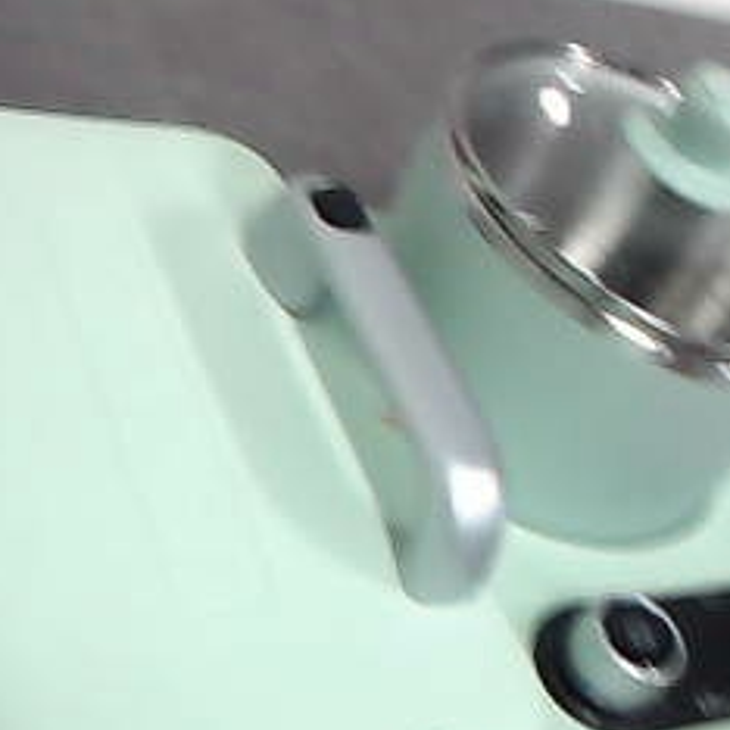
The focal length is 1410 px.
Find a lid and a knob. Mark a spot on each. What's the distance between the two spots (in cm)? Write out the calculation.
Lid: pixel (634, 194), depth ≈ 44.8 cm
Knob: pixel (628, 653), depth ≈ 41.6 cm
Gap across the image ≈ 14.1 cm
Depth gap = 44.8 - 41.6 = 3.2 cm
Distance = sqrt(gap across the image^2 + depth gap^2) = sqrt(14.1^2 + 3.2^2) = 14.5 cm
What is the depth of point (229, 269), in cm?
43.2
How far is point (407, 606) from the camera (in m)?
0.370
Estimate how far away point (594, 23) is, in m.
0.902
